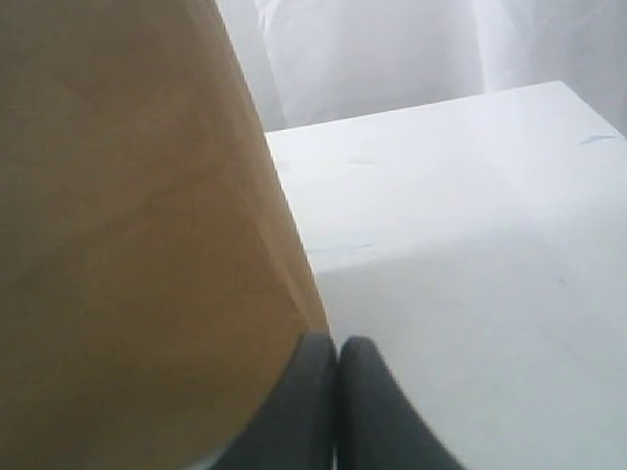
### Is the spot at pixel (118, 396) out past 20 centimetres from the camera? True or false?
true

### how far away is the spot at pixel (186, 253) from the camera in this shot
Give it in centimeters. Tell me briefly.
That's 28.4 centimetres.

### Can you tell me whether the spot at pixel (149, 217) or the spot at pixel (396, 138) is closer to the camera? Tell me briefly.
The spot at pixel (149, 217).

